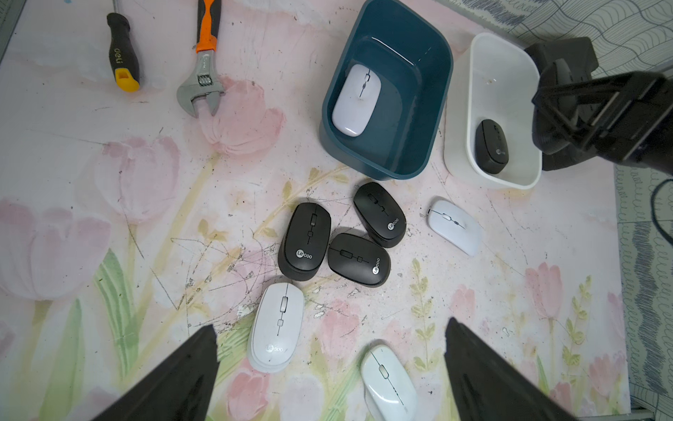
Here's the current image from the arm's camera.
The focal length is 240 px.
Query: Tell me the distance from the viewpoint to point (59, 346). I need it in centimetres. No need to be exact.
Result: 24 cm.
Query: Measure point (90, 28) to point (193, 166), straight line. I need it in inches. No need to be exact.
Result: 8 in.
